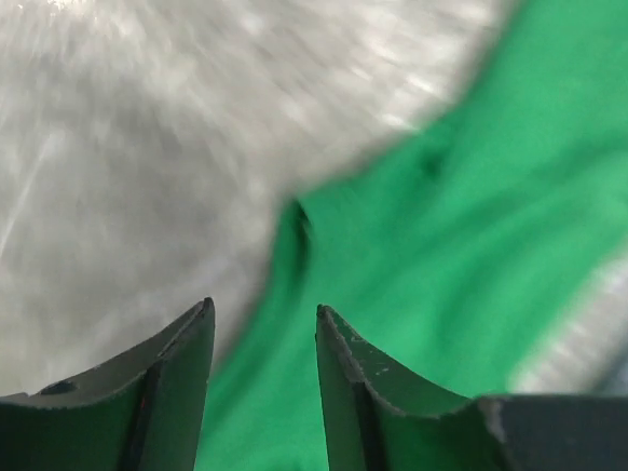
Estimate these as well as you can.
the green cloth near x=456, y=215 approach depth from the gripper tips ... 9.6 cm
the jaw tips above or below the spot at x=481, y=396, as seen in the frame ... above
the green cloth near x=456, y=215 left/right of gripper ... right
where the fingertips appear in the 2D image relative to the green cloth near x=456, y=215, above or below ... below
